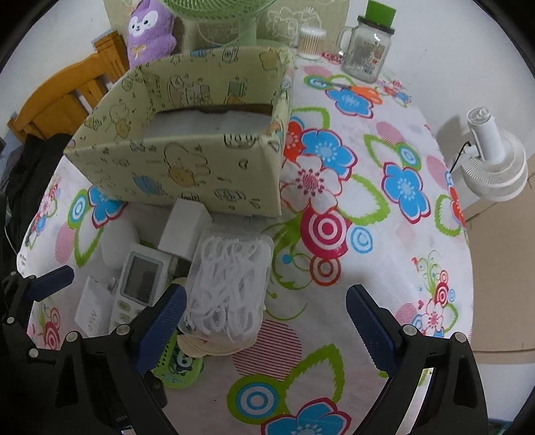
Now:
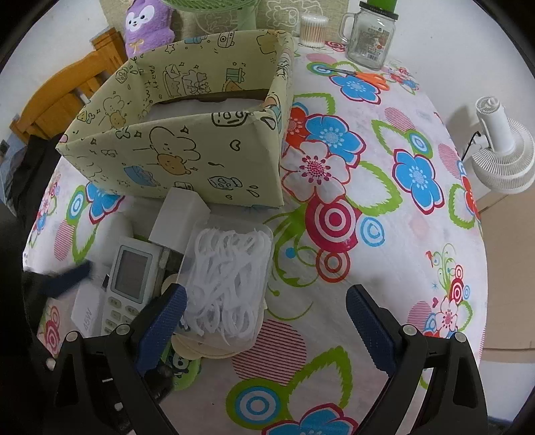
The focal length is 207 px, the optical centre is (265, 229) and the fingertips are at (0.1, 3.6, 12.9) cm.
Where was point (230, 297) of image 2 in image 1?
[235, 299]
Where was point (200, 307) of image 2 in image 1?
[206, 308]
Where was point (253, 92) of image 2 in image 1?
[253, 107]
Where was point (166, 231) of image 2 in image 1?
[175, 239]
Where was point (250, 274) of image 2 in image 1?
[253, 279]
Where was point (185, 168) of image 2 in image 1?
[193, 181]
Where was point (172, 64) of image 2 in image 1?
[177, 75]
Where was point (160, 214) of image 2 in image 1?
[168, 223]
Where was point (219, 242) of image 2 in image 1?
[224, 249]
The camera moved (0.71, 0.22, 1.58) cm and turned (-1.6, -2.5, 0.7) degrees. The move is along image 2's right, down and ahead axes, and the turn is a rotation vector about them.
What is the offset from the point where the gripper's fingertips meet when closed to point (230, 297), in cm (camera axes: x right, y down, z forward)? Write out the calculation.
Same point in image 1: (235, 299)
Lens distortion: small
With the camera's turn undone = (235, 299) rotated by (1.6, 2.5, -0.7) degrees = (245, 293)
Parallax in x = 245 - 230 = 15 px
Pixels from centre = 245 - 265 = -20 px
Depth = (focal length * move right - pixels from centre * move ahead) / parallax = (207 * 0.71 - (-20) * 1.58) / 15 = (146.97 - (-31.6)) / 15 = 178.57 / 15 = 11.9 cm
Right of the camera: about -2.2 cm
Down from the camera: about 4.2 cm
From the fingertips = (right, down, depth) - fingertips = (-2.2, 4.2, 11.9) - (0.1, 3.6, 12.9) = (-2.3, 0.6, -1.0) cm
Is that point where the fingertips would close? maybe
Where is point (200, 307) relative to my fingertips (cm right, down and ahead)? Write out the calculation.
Same point in image 1: (206, 308)
Lens distortion: small
With the camera's turn undone = (206, 308) rotated by (1.6, 2.5, -0.7) degrees = (217, 301)
Parallax in x = 217 - 200 = 17 px
Pixels from centre = 217 - 265 = -48 px
Depth = (focal length * move right - pixels from centre * move ahead) / parallax = (207 * 0.71 - (-48) * 1.58) / 17 = (146.97 - (-75.84)) / 17 = 222.81 / 17 = 13.1 cm
Right of the camera: about -4.6 cm
Down from the camera: about 5.4 cm
From the fingertips = (right, down, depth) - fingertips = (-4.6, 5.4, 13.1) - (0.1, 3.6, 12.9) = (-4.7, 1.8, 0.2) cm
Is that point where the fingertips would close? maybe
